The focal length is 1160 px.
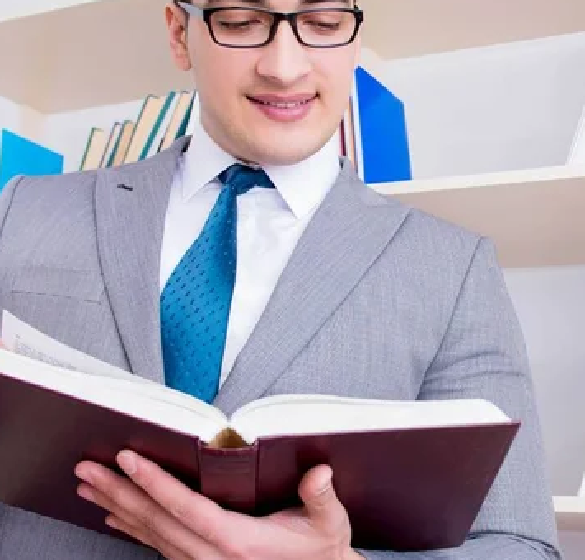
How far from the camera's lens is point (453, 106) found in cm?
221

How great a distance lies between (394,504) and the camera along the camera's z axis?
940 mm

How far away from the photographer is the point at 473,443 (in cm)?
85

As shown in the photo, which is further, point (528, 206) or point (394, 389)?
point (528, 206)

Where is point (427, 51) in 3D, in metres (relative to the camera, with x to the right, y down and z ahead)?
(0.26, -0.44, 2.24)

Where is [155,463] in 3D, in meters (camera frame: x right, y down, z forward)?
(-0.10, 0.14, 0.88)

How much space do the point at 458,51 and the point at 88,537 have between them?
139 cm

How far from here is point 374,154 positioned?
1.92 meters

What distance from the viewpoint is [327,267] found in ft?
4.03

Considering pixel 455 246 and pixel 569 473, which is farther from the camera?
pixel 569 473

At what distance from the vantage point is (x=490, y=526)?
1121 mm

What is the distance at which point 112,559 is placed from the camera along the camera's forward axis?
1114mm

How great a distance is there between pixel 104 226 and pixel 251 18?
28cm

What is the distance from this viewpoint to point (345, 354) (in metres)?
1.18

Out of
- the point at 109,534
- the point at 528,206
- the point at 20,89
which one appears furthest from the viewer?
the point at 20,89

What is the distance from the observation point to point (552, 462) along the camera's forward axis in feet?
6.49

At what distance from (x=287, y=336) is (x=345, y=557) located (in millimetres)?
269

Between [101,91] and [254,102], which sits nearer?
[254,102]

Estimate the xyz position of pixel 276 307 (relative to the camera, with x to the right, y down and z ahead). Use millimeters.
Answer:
(-17, 28, 1184)

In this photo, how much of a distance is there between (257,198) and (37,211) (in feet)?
0.83

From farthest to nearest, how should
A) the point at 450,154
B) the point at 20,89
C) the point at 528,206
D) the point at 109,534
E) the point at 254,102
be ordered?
the point at 20,89 > the point at 450,154 > the point at 528,206 > the point at 254,102 > the point at 109,534

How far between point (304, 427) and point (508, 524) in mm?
379

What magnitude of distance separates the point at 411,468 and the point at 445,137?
55.4 inches
